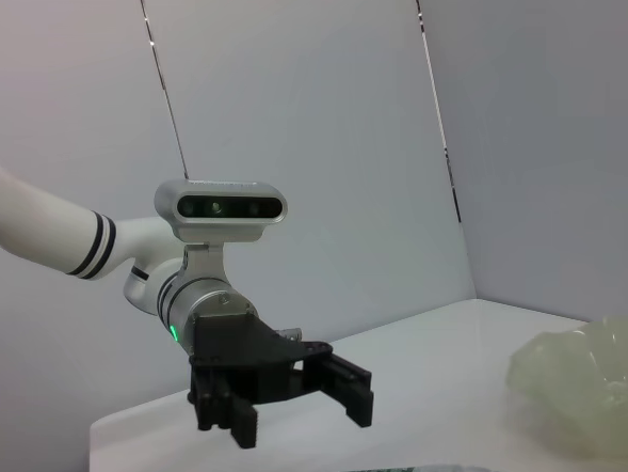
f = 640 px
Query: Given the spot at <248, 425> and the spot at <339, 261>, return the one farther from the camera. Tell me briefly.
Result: I think the spot at <339, 261>.
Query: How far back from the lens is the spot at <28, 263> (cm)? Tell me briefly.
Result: I'd say 84.4 cm.
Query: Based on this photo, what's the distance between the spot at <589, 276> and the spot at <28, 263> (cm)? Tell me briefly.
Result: roughly 70.1 cm
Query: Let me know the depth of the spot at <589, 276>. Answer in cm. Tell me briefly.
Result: Its depth is about 77.8 cm.
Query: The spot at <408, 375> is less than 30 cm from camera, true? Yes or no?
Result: No
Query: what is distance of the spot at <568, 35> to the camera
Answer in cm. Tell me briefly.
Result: About 71.3 cm from the camera.
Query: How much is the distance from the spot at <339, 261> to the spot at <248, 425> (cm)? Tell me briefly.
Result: Roughly 62.0 cm.
